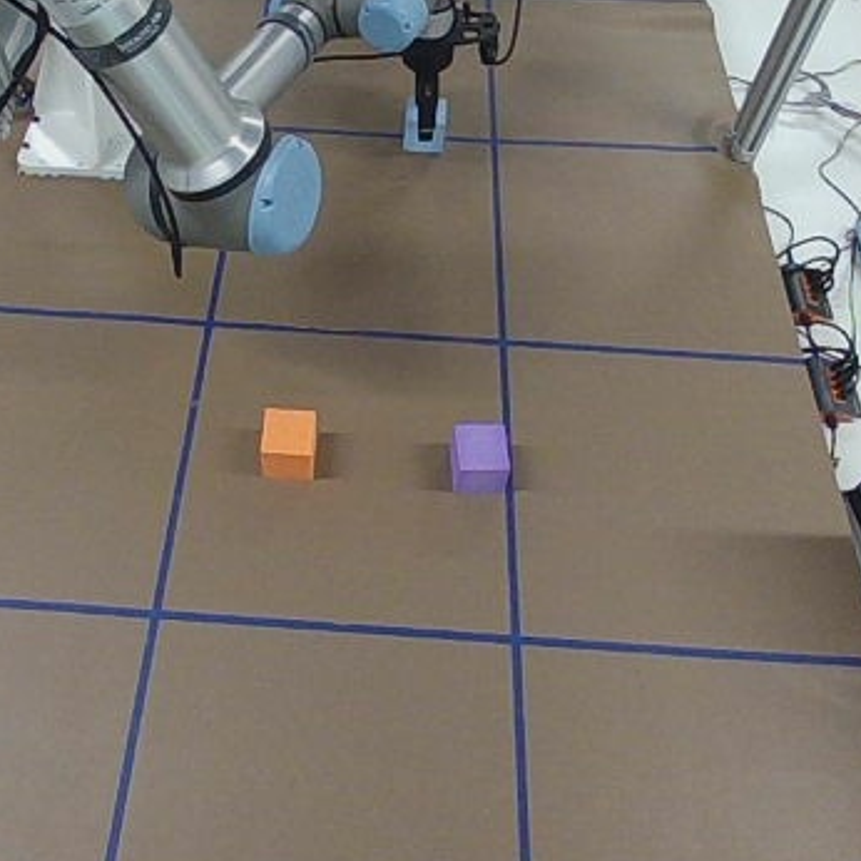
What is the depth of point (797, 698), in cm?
96.8
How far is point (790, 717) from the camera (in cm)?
95.7
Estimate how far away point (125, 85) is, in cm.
76.8
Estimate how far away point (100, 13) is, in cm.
71.0
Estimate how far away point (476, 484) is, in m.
1.098
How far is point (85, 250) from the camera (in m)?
1.324
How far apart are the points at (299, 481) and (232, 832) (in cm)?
38.5
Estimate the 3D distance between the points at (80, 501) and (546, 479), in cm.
56.0
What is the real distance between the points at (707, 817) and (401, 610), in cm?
35.8
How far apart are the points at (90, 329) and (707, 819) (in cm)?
91.5
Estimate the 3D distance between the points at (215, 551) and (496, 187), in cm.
70.2
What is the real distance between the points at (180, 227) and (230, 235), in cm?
6.2
